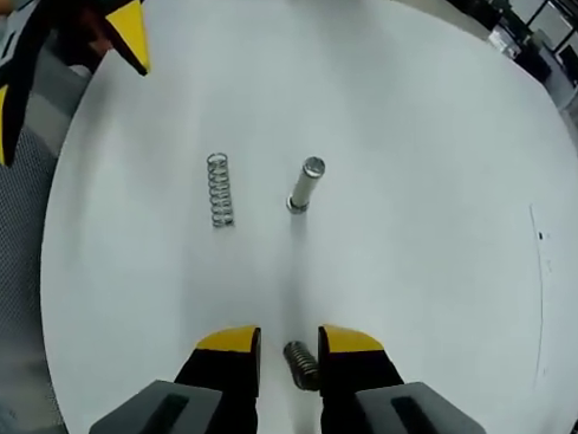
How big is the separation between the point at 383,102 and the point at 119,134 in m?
0.256

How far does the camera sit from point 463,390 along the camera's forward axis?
149mm

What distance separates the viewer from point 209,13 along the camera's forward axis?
0.249m

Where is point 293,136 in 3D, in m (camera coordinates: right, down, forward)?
(0.004, -0.065, 0.197)

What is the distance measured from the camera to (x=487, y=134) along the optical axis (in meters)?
0.248

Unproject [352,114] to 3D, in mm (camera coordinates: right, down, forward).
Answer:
(59, -95, 214)

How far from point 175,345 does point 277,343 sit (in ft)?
0.225

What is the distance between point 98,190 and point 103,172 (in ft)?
0.057

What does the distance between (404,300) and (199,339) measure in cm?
15.0

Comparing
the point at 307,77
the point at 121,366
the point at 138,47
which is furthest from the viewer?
the point at 307,77

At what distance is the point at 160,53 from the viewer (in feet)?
0.706

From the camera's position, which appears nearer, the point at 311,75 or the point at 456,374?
the point at 456,374

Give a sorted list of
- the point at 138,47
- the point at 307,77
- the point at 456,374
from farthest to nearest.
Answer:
the point at 307,77, the point at 456,374, the point at 138,47

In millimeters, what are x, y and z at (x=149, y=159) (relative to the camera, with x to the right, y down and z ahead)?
(-111, -47, 176)

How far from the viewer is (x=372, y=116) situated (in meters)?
0.217

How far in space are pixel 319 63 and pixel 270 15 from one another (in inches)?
4.77

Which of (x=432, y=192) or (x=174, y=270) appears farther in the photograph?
(x=432, y=192)

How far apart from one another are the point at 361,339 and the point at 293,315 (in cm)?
7.8

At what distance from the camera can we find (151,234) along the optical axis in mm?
159

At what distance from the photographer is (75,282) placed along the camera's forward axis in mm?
139

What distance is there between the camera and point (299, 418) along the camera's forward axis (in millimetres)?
134

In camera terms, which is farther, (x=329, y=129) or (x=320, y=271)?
(x=329, y=129)

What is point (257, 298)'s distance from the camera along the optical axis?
0.157m
